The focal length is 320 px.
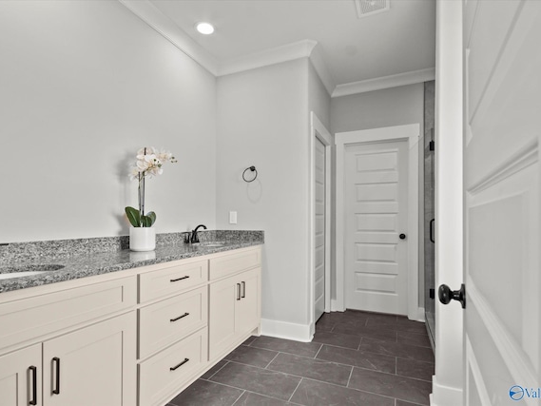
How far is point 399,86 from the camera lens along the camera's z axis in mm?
3709

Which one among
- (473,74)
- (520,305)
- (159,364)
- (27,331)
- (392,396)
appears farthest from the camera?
(392,396)

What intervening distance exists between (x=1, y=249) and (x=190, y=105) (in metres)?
1.94

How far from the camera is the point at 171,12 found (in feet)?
8.23

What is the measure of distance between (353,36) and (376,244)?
2.25 metres

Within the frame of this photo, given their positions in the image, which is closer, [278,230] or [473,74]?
[473,74]

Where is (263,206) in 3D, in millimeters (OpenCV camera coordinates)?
(-66, 37, 3122)

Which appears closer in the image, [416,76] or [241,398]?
[241,398]

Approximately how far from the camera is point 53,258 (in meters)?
1.75

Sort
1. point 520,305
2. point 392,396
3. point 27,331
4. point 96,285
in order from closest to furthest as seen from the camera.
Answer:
point 520,305
point 27,331
point 96,285
point 392,396

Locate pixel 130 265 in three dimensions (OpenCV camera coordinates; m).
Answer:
(-0.68, 0.31, 1.56)

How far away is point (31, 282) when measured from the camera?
1134 mm

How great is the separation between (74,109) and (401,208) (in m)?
3.30

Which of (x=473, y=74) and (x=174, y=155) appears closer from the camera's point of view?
(x=473, y=74)

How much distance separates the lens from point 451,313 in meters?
1.80

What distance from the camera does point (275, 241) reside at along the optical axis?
307 centimetres

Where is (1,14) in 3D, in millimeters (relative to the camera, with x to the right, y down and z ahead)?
(-1336, -935, 1568)

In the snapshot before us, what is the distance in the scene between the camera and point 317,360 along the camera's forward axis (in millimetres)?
2514

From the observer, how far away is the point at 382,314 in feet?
12.4

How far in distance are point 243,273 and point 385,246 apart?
1914 millimetres

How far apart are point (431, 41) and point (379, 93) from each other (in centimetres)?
89

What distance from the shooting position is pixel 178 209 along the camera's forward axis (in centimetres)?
279

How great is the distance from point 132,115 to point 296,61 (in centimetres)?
159
